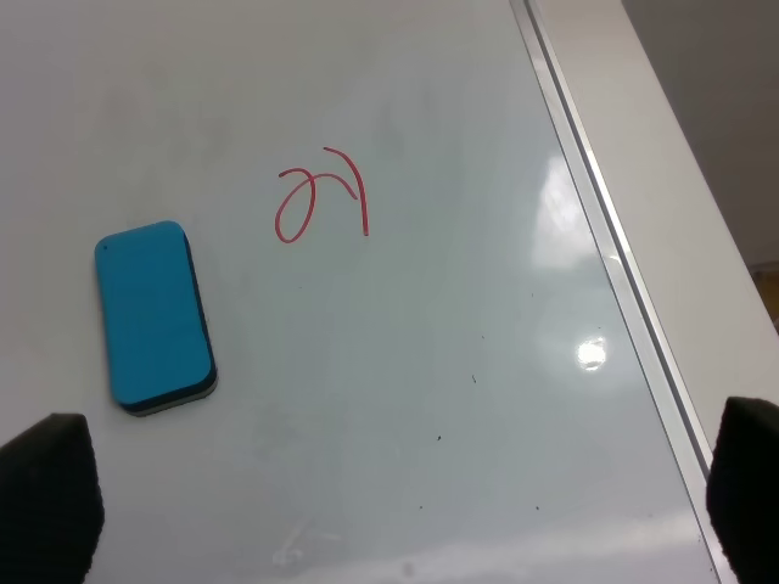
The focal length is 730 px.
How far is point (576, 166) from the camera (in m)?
0.460
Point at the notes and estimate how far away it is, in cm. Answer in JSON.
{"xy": [321, 196], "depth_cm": 45.8}
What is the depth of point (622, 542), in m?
0.330
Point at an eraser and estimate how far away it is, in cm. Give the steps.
Position in the image: (155, 313)
Edge pixels: (104, 329), (201, 308)
Size in the image = sqrt((201 - 104)**2 + (329 - 308)**2) = 99 px
Physical size ~ 5.2 cm
Depth = focal length * physical size / size in the image = 730 * 5.2 / 99 = 38.3 cm
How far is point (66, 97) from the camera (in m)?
0.523
